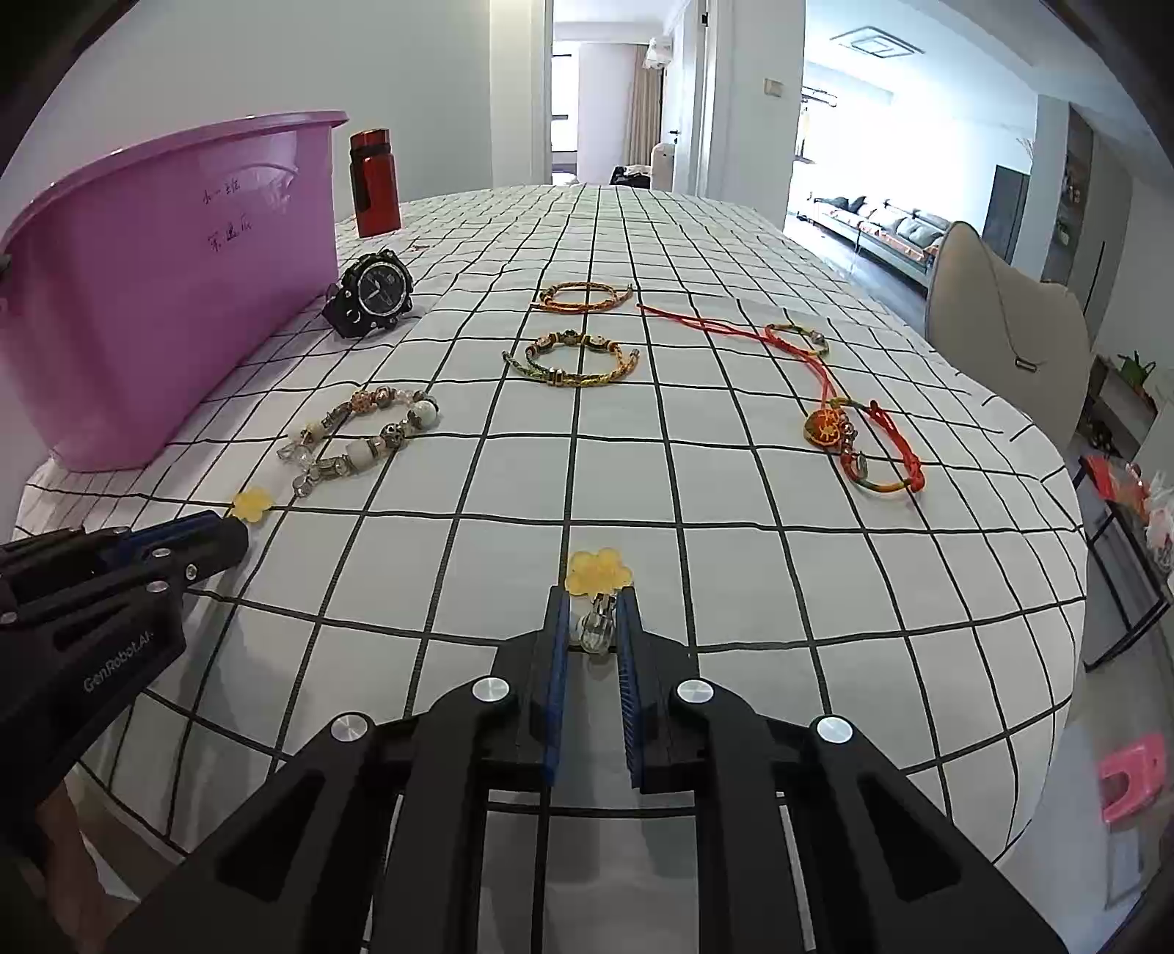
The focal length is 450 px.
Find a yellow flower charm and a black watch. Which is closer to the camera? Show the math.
Yellow flower charm: at (593, 574), depth ~ 14.1 cm
Black watch: at (373, 293), depth ~ 25.3 cm
Compare the depths: 14.1 < 25.3
Closer to the camera: yellow flower charm
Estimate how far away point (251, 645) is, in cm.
11.4
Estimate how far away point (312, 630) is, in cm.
12.1
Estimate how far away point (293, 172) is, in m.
0.232
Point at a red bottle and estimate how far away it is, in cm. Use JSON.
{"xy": [373, 164], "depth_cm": 48.4}
